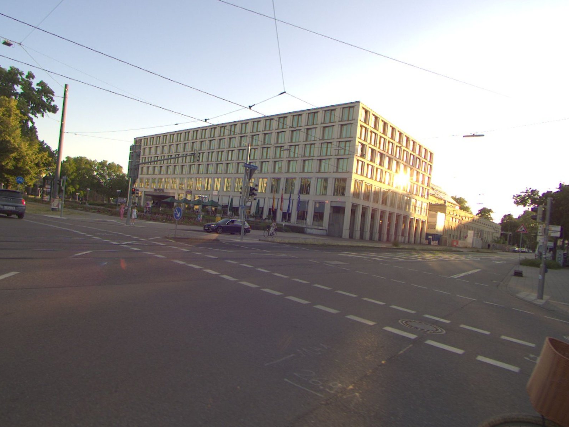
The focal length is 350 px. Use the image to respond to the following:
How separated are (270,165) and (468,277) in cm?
5905

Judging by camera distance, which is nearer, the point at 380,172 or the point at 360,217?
the point at 360,217

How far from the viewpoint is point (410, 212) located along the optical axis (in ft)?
267

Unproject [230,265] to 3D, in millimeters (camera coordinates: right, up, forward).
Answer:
(-1610, -1510, 10386)

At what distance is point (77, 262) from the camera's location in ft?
25.7

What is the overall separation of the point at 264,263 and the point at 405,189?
237ft

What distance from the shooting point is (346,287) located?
9.59m

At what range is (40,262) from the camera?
7.37m

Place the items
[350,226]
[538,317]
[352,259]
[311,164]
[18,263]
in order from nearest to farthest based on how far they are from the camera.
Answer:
[18,263], [538,317], [352,259], [350,226], [311,164]

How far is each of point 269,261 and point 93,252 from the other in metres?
5.76

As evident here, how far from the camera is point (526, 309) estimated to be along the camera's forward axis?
34.3ft

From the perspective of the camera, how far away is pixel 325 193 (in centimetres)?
6496

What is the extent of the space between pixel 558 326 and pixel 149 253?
36.6 ft

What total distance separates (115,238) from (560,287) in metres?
20.3

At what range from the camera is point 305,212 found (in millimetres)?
58897

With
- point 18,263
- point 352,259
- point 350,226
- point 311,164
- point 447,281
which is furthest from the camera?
point 311,164

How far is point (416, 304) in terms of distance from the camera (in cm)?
866

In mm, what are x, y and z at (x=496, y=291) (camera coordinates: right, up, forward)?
(8109, -2880, 13764)

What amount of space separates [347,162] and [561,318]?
53.5 m

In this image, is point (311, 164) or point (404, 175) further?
point (404, 175)

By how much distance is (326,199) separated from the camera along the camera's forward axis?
6375cm

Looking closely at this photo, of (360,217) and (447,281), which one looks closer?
(447,281)

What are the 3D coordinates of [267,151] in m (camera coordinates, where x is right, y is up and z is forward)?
(-3.62, 12.73, 75.09)
